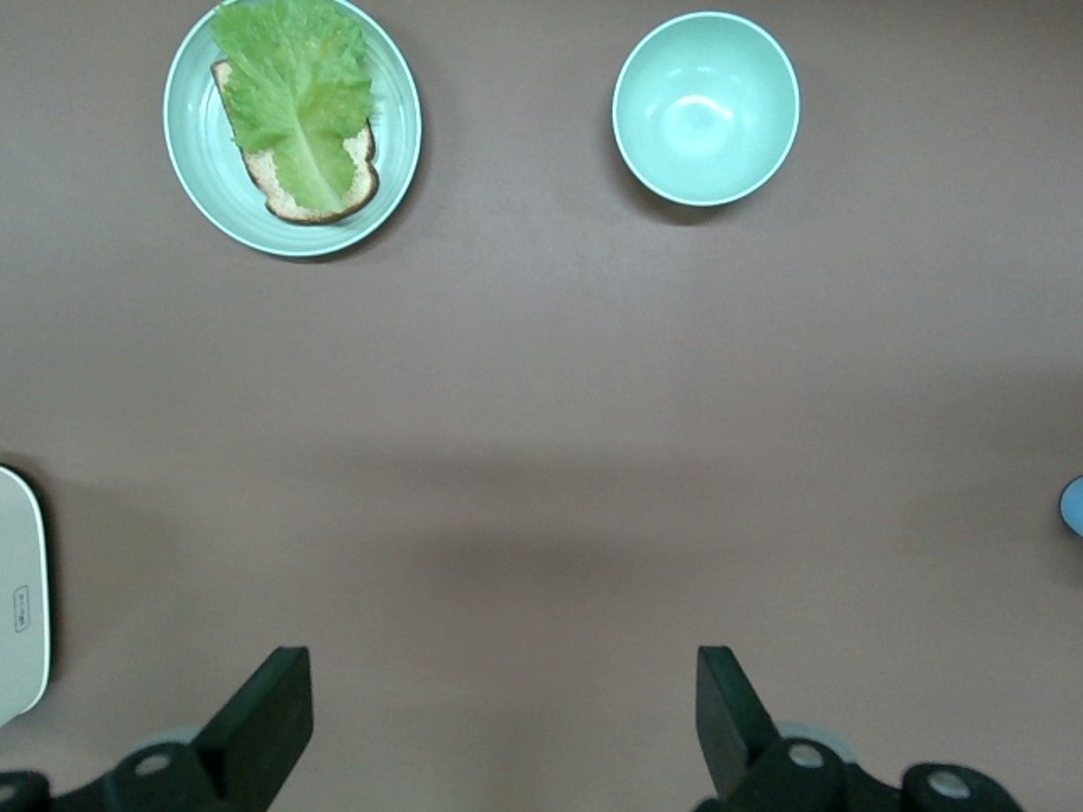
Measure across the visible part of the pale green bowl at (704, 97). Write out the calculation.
Actual span ≈ 13.6 cm
Edges: (613, 109), (799, 109)
Span in pixels = 799 − 613 = 186 px
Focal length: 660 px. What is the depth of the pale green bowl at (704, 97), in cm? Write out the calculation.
Distance = focal length × actual span / span in pixels = 660 × 13.6 / 186 = 48.3 cm
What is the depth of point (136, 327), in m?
0.553
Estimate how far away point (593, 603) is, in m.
0.585
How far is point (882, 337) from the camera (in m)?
0.548
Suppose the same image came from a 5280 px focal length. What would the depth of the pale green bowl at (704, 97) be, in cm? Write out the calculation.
Distance = focal length × actual span / span in pixels = 5280 × 13.6 / 186 = 386.1 cm
